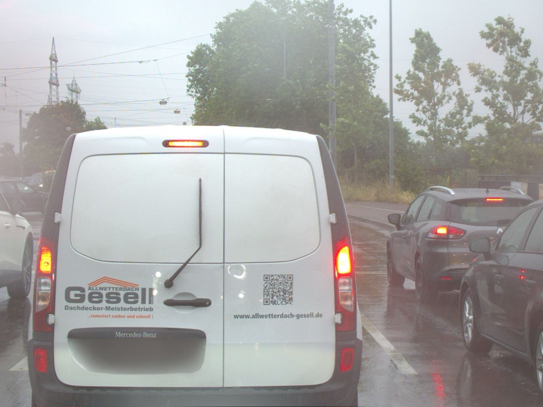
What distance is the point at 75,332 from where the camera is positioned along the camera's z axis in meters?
5.77

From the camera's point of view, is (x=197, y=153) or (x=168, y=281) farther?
(x=197, y=153)

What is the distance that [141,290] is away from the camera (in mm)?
5771

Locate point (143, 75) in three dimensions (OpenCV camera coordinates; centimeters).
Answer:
(-63, -63, 575)

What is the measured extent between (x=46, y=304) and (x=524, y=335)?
3108mm

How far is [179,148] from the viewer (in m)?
5.84

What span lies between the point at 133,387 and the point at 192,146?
1228 mm

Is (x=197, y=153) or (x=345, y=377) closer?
(x=345, y=377)

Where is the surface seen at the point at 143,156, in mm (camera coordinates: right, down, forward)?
(-640, -235, 5829)

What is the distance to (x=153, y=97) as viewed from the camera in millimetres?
5820

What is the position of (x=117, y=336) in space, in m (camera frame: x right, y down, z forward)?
(-0.76, 0.66, 5.77)

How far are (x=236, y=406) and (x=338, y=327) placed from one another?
25.4 inches

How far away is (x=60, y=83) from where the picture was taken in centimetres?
575

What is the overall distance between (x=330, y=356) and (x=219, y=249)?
771 millimetres

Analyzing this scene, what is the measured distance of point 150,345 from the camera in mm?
5751

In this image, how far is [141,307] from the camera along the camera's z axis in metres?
5.74

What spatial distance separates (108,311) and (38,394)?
20.6 inches

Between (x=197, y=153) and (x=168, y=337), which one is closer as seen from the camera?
(x=168, y=337)

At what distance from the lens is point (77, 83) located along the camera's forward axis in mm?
5756

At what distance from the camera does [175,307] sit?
5.76 metres

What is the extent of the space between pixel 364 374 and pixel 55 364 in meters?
1.54
